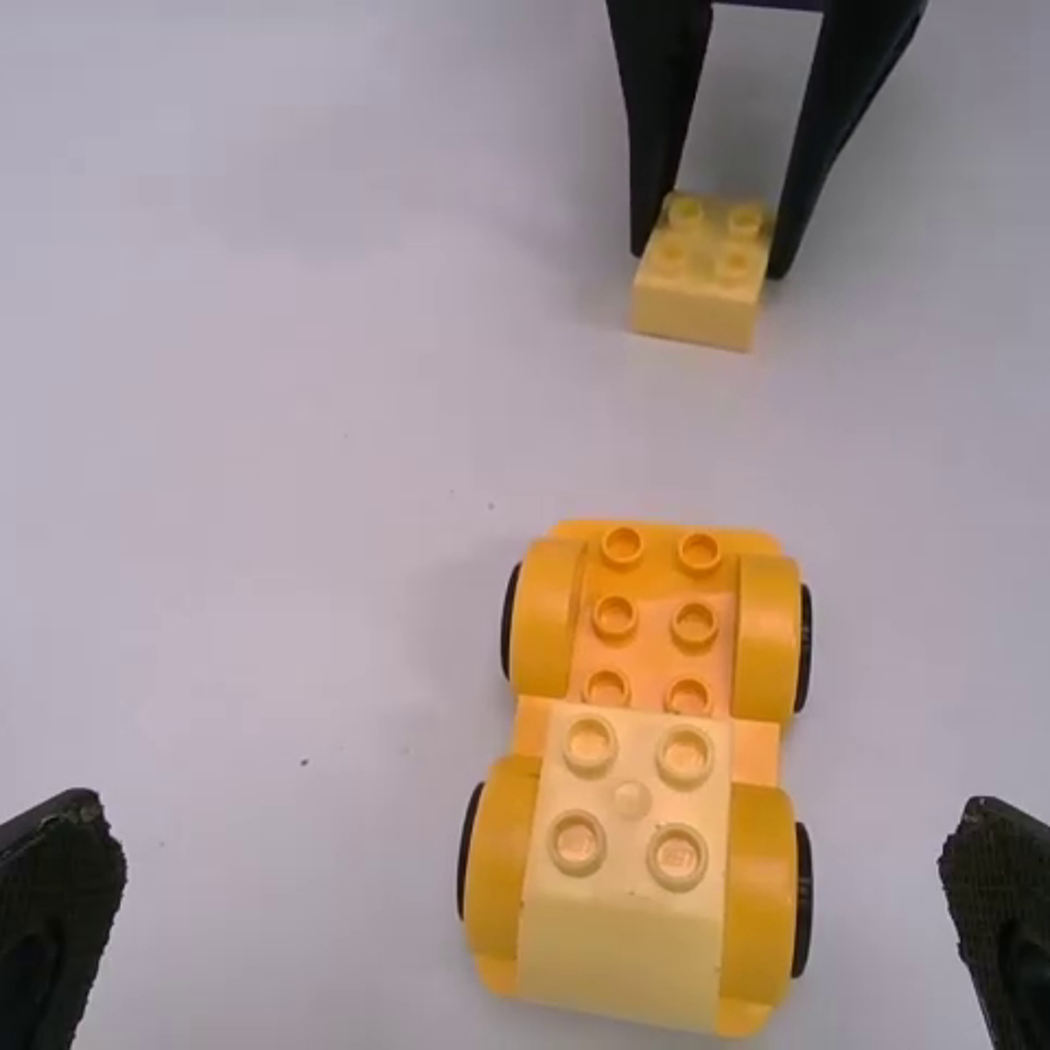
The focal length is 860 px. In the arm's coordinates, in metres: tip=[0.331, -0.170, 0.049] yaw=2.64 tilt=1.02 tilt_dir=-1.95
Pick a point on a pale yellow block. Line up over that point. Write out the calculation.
Pale yellow block: pixel (626, 950)
Going straight down, the gripper lands at: (585, 903)
Gap right in the image ≈ 0.006 m
Gap up in the image ≈ -0.007 m
Image right, in the arm's axes = (cos(yaw), sin(yaw)) = (cos(2.64), sin(2.64)) = (-0.877, 0.481)
Image up, in the arm's axes = (-sin(yaw), cos(yaw)) = (-0.481, -0.877)
Move = gap right × image right + gap up × image up = 0.006 × (-0.877, 0.481) + (-0.007) × (-0.481, -0.877) = (-0.002, 0.009) m
New position = tip + move = (0.331, -0.170) + (-0.002, 0.009) = (0.329, -0.161) m
Length of the move = √((-0.002)² + 0.009²) = 0.009 m
Lined up before the move (within 0.02 m)? 0.009 < 0.02, so yes
